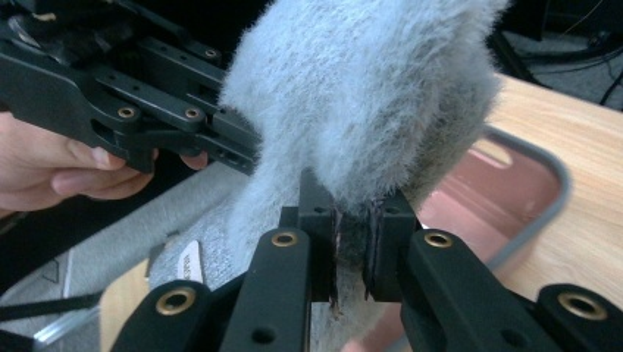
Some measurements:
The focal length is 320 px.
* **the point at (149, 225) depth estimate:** 139cm.
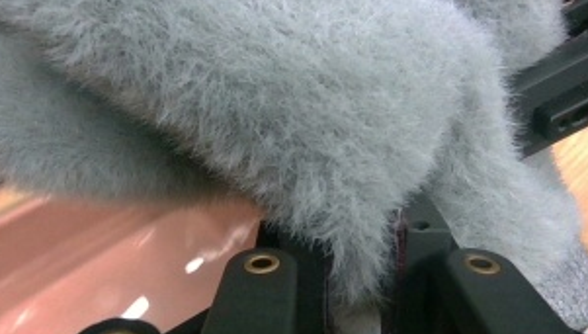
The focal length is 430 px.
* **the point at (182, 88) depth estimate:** 9cm.
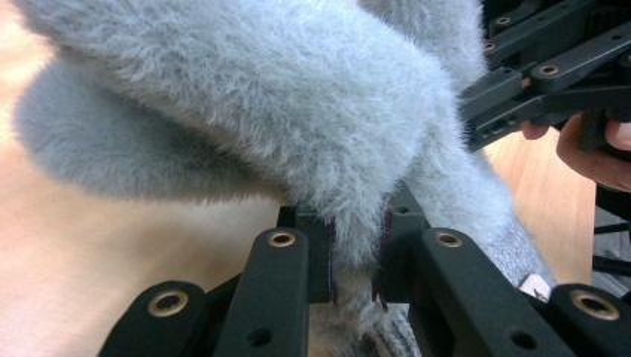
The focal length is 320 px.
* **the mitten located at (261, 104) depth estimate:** 8cm.
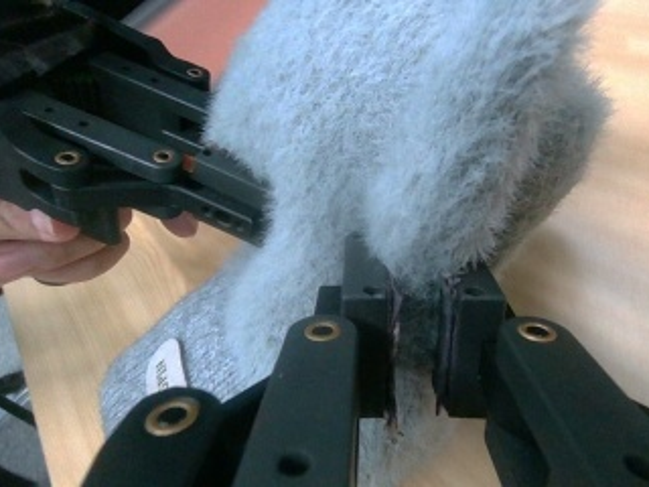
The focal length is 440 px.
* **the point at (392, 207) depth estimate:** 9cm.
